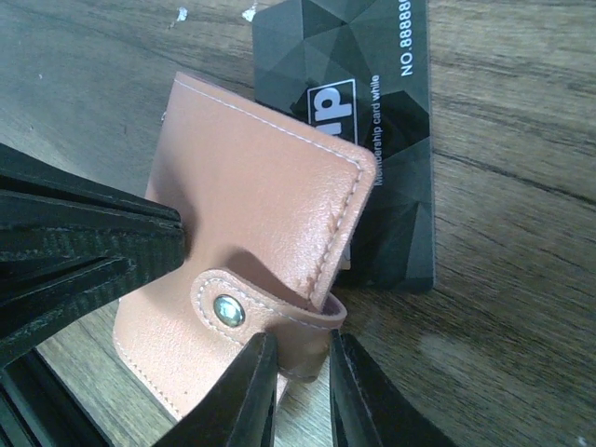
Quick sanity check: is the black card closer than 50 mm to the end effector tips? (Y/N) N
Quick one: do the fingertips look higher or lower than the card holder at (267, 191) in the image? lower
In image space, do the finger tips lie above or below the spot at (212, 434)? above
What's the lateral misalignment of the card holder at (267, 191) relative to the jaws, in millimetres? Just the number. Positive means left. 9
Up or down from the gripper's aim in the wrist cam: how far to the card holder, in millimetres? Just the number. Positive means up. 40
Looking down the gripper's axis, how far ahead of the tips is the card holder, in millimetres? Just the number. 16
